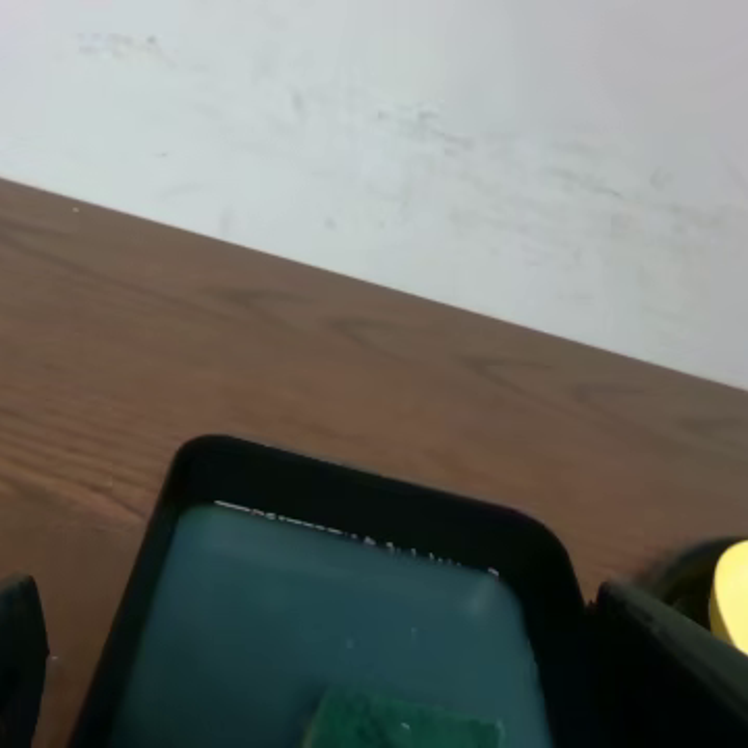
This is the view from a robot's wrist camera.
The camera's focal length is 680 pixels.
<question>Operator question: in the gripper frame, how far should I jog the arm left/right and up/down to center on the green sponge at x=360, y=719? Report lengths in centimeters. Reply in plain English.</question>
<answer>The in-plane displacement from the gripper axis to the green sponge at x=360, y=719 amounts to 1.6 centimeters to the right and 13.0 centimeters down.</answer>
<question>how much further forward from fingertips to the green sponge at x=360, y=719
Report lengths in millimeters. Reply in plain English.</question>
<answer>Depth-wise, along the approach, the green sponge at x=360, y=719 lies in front of the fingers by 79 millimeters.</answer>
